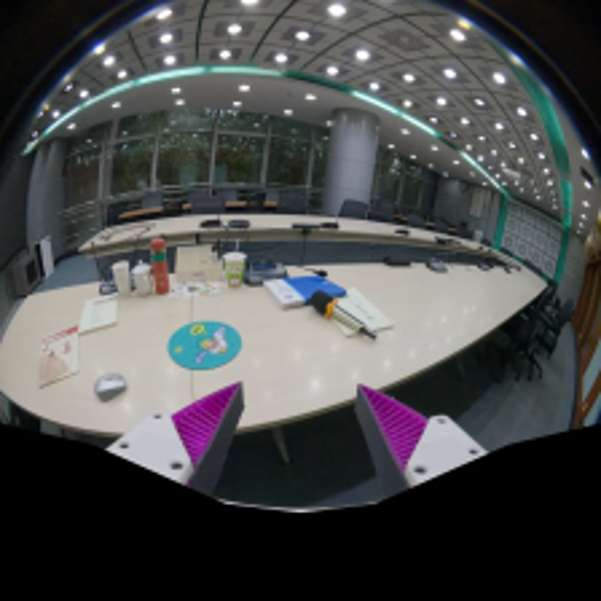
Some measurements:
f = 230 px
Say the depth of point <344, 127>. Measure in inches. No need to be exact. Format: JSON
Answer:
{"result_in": 140}
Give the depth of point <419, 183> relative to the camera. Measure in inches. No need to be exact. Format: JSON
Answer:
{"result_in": 297}
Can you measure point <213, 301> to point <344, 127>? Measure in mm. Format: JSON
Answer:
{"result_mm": 4457}
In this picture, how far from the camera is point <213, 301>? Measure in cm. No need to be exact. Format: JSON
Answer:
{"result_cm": 83}
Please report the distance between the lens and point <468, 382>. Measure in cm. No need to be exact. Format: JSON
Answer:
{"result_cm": 153}
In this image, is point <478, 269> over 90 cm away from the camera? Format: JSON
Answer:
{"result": true}
